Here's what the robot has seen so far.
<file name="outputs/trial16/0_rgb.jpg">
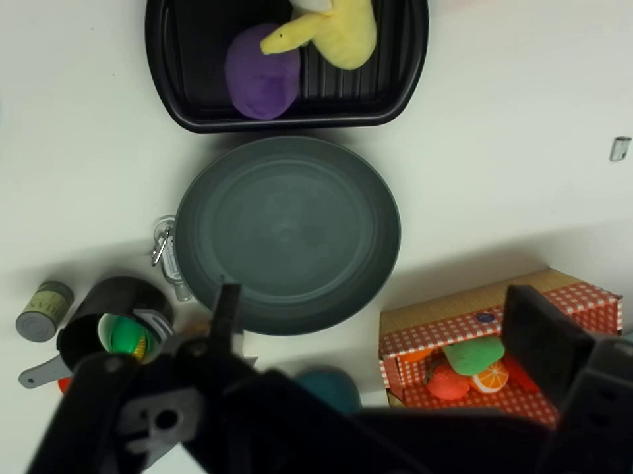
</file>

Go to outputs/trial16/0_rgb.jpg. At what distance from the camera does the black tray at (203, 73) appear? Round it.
approximately 47 centimeters
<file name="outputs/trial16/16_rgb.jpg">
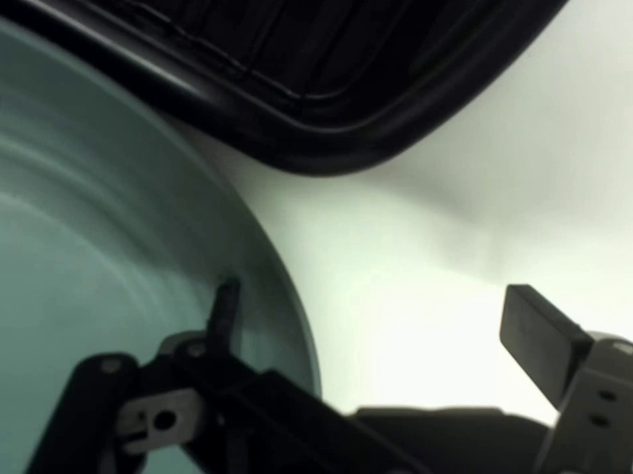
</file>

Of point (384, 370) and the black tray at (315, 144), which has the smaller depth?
the black tray at (315, 144)
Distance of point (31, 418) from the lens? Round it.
approximately 17 centimeters
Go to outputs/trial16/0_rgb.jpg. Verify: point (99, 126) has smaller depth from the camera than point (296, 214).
yes
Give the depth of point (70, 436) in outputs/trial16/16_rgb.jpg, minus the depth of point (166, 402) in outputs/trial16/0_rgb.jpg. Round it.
-3 centimeters
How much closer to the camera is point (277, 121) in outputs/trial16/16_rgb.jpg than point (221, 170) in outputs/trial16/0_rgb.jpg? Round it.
38 centimeters
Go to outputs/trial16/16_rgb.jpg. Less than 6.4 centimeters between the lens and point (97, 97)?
no
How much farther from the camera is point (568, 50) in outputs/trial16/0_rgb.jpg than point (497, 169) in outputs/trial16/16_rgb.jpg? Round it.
34 centimeters
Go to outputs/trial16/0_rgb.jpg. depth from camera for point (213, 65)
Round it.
approximately 47 centimeters
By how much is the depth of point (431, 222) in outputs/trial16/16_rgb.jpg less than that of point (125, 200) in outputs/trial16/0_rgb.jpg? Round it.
35 centimeters
